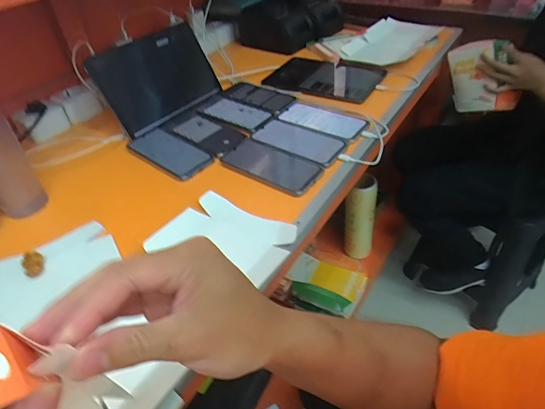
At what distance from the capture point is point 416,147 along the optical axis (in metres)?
1.22

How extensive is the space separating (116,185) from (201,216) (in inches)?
7.08

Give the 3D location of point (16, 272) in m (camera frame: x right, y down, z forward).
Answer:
(-0.332, 0.088, 0.475)

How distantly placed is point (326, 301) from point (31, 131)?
2.601 feet

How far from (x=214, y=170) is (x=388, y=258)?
40.83 inches

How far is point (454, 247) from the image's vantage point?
3.981 ft

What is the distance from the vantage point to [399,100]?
2.953ft

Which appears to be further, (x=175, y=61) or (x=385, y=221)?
(x=385, y=221)

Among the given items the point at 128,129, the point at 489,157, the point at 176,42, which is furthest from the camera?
the point at 489,157

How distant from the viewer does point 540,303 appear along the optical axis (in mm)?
1372

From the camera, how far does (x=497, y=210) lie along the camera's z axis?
1220mm

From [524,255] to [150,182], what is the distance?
4.285 feet

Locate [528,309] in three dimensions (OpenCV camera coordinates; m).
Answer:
(0.951, 0.390, 1.368)

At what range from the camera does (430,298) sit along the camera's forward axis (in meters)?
1.36

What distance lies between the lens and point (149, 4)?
905 mm

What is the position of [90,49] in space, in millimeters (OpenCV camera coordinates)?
(-394, -334, 793)

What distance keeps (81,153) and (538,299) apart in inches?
61.79

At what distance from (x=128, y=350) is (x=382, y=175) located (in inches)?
49.87

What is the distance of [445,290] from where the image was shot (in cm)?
125.0

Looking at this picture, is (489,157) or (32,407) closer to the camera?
(32,407)

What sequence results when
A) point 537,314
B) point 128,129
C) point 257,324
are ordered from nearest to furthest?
1. point 257,324
2. point 128,129
3. point 537,314

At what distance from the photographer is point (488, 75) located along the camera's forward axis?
0.95m

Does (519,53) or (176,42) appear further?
(519,53)
